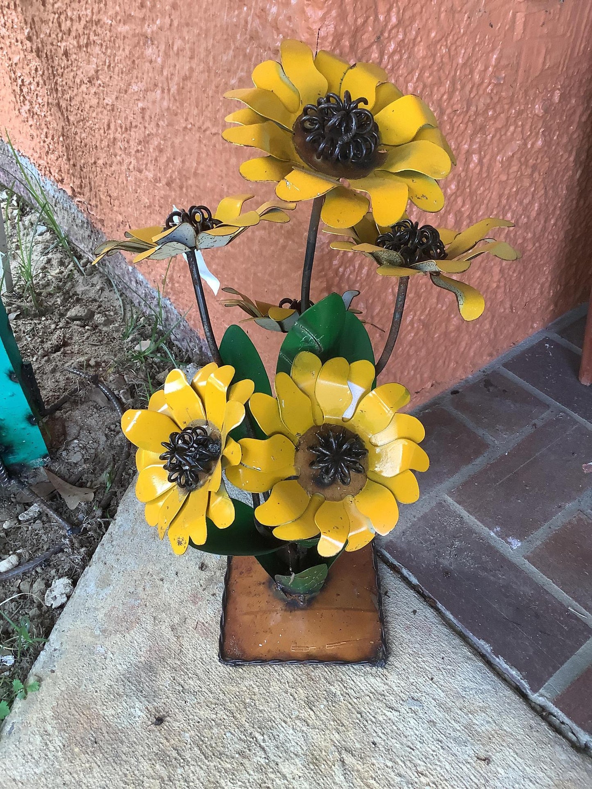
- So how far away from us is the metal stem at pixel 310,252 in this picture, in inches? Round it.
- Approximately 24 in.
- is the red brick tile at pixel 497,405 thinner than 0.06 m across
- no
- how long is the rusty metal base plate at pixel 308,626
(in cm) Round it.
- Looks like 18 cm.
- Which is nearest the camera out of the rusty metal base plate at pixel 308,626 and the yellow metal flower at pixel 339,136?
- The yellow metal flower is nearer the lens.
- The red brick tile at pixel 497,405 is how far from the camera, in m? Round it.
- The camera is 1.10 m from the red brick tile at pixel 497,405.
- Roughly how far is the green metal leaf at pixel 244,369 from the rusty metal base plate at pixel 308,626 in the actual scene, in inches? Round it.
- Approximately 14 in.
